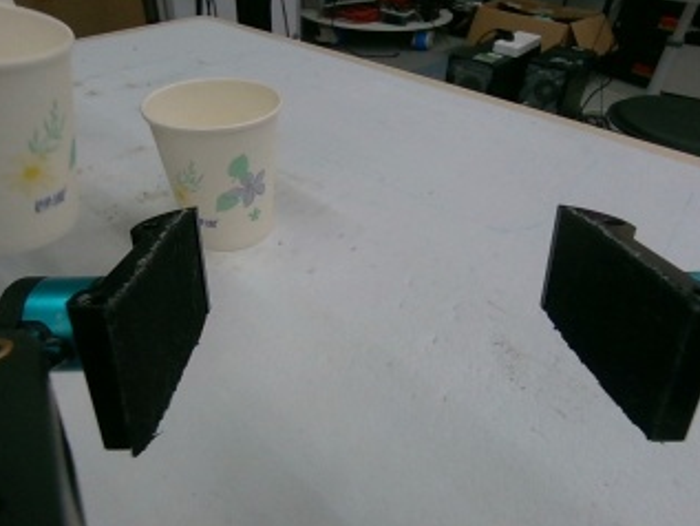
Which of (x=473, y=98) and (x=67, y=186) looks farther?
(x=473, y=98)

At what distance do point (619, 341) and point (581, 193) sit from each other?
0.30 m

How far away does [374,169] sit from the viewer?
1.209ft

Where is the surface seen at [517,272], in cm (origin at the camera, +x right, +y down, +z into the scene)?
(9.7, 0.6, 27.9)

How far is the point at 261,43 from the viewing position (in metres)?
0.62

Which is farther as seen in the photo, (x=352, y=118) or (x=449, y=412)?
(x=352, y=118)

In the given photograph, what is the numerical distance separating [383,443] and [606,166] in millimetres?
311

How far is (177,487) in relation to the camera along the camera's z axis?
175mm

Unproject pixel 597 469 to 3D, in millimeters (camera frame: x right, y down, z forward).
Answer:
(96, 81, 189)

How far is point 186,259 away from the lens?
9.9 cm

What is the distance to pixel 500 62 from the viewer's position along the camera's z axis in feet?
5.09

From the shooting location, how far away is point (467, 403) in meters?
0.21

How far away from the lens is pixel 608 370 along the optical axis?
0.09 m

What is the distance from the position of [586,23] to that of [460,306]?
2.60m

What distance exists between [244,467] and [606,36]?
2.83 m

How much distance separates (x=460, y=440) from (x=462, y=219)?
0.534 ft

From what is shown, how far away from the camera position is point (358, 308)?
0.25 metres

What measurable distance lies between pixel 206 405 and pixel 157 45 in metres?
0.55

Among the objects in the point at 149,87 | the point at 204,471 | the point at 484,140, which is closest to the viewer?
the point at 204,471

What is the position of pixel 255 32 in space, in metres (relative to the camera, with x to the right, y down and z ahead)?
(-0.132, -0.320, 0.658)

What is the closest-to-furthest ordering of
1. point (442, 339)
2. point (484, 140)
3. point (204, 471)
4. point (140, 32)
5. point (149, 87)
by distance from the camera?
point (204, 471), point (442, 339), point (484, 140), point (149, 87), point (140, 32)

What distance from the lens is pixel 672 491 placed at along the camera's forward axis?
184mm

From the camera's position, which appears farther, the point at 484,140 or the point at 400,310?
the point at 484,140
